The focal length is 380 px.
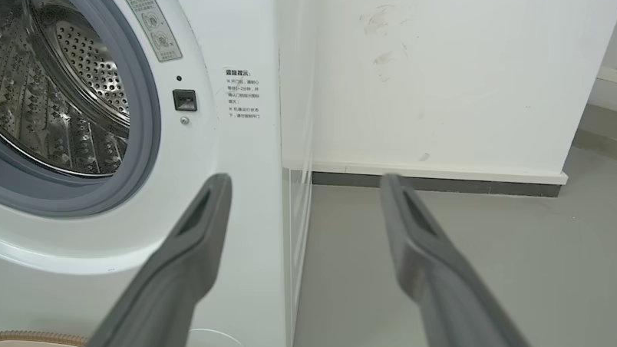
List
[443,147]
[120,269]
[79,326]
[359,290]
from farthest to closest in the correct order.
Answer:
[443,147] > [359,290] > [79,326] > [120,269]

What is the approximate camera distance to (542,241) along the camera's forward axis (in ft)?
2.986

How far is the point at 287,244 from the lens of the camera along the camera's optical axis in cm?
47.0

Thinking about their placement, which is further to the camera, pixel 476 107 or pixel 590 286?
pixel 476 107

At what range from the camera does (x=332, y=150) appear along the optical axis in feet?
3.466

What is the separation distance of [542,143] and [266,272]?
84.7 centimetres

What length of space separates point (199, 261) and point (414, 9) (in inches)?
35.26

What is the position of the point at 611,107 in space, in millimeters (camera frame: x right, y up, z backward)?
(1130, 249, -1410)

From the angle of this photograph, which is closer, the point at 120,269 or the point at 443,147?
the point at 120,269

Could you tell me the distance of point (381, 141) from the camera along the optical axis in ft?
3.358

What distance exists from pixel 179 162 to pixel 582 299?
2.687ft

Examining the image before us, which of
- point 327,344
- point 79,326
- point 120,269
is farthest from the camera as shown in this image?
point 327,344

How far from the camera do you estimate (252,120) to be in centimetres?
36.1

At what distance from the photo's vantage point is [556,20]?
83.0cm

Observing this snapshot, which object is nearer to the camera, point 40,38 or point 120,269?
point 120,269

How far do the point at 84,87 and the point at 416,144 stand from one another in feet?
2.590

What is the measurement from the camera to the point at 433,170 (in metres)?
1.042

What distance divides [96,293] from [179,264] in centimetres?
54.0

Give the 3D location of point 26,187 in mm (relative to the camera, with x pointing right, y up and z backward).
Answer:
(-374, -19, -488)

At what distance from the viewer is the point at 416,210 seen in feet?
0.330

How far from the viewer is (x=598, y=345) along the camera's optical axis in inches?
26.76

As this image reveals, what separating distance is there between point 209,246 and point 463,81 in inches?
37.45

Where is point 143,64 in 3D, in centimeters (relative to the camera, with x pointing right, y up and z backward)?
(-16.3, 10.7, -36.5)
